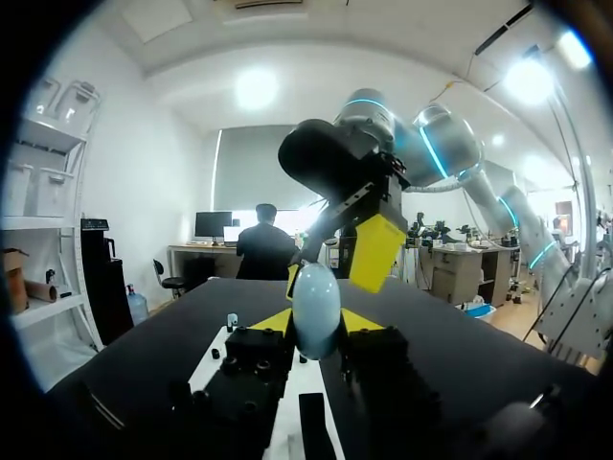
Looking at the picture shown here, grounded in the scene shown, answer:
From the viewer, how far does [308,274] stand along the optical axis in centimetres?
11.2

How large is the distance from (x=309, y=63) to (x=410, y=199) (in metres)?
2.261

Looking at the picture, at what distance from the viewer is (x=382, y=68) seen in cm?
137.5

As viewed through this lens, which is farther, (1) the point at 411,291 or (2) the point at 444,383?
(1) the point at 411,291

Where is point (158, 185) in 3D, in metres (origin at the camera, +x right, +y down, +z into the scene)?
(-1.745, -0.545, 1.693)

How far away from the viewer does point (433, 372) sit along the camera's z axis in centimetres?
17.6

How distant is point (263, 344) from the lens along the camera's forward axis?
0.077 m

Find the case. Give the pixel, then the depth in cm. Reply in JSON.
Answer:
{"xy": [317, 310], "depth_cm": 10.4}

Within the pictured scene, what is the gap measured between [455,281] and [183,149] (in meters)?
3.344

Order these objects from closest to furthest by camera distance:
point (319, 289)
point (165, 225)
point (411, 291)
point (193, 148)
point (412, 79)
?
point (319, 289) → point (411, 291) → point (412, 79) → point (165, 225) → point (193, 148)

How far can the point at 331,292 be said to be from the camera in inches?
4.28

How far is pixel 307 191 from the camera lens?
268.0cm

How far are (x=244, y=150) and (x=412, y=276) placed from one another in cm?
291.8

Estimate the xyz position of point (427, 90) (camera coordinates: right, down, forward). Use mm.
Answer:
(1243, -1595, 1548)

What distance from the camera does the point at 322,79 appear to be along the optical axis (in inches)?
64.37

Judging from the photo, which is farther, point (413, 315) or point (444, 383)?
point (413, 315)

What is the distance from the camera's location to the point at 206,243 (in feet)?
6.932

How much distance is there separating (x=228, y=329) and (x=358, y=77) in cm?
225.7
